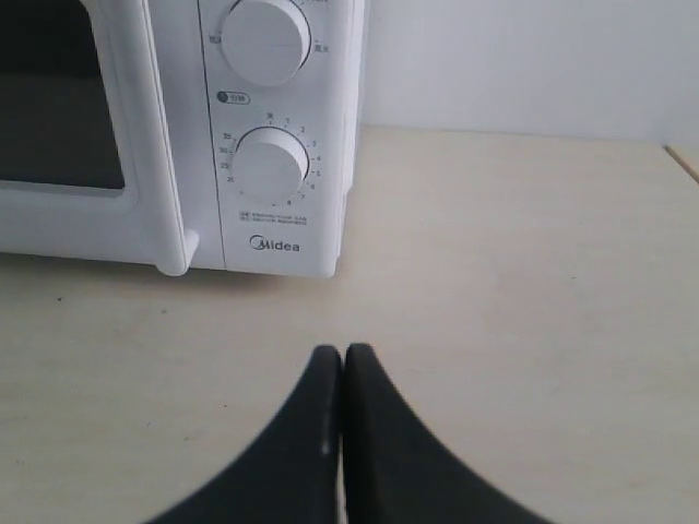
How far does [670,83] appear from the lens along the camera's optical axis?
616 millimetres

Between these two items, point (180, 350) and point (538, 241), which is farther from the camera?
point (538, 241)

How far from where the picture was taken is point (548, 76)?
62.3cm

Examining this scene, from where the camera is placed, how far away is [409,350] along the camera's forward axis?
14.32 inches

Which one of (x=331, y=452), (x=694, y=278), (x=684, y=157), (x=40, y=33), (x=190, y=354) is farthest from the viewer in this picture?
(x=684, y=157)

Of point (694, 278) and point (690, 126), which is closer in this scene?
point (694, 278)

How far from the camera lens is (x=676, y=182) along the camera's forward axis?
0.585 metres

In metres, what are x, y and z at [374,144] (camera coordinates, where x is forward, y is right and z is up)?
(0.633, 0.031, 0.112)

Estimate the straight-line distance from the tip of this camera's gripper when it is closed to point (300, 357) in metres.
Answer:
0.241

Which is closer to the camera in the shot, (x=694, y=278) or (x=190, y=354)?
(x=190, y=354)

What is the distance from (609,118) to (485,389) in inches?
17.76

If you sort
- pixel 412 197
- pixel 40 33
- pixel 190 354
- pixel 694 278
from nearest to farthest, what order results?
pixel 40 33 < pixel 190 354 < pixel 694 278 < pixel 412 197

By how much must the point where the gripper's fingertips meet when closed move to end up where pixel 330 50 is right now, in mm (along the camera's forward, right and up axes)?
(176, -9, 135)

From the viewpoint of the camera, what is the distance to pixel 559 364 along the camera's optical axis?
0.360m

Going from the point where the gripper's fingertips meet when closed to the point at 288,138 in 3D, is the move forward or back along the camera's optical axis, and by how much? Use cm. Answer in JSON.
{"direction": "forward", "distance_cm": 20.2}

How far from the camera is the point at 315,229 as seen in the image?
1.194 ft

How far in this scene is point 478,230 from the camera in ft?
1.609

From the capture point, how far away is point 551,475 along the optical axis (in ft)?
0.961

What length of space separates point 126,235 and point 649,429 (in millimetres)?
347

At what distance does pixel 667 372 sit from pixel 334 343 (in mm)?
220

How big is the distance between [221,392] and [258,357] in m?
0.034

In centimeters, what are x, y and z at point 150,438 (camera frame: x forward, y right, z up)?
(30.2, -11.0, -11.1)

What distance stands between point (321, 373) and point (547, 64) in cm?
60.6

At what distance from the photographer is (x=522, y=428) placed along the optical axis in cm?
31.7

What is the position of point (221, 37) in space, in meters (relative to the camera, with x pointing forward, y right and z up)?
(0.293, -0.069, 0.109)

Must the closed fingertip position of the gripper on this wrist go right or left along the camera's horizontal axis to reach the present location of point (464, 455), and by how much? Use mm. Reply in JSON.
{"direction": "right", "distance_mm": 65}

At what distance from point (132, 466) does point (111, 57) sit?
0.216 m
